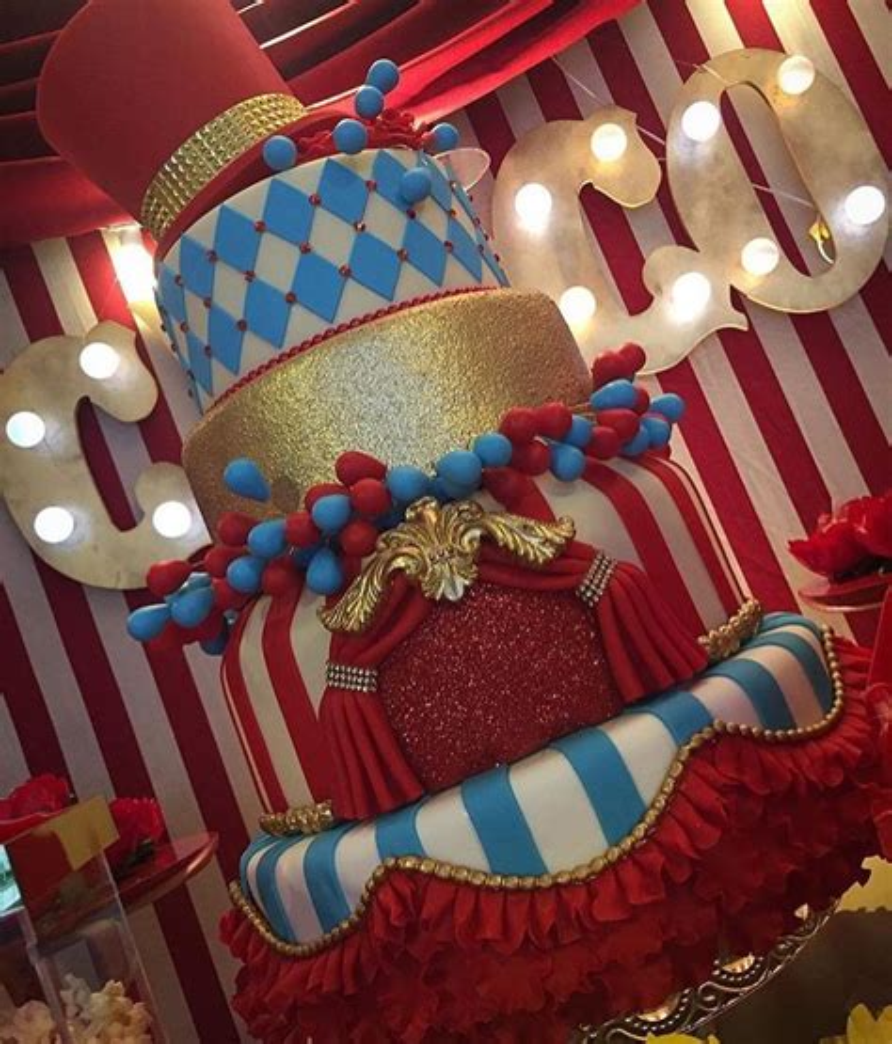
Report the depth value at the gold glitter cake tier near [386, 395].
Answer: 43.3 inches
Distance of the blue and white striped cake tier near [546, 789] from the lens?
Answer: 39.1 inches
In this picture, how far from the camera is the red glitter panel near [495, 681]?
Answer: 40.5 inches
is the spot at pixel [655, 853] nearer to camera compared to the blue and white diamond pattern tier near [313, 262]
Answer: Yep
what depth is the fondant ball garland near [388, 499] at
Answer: 41.0 inches
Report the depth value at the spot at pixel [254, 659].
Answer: 43.5 inches
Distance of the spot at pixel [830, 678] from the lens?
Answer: 42.8 inches
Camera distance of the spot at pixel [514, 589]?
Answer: 40.6 inches
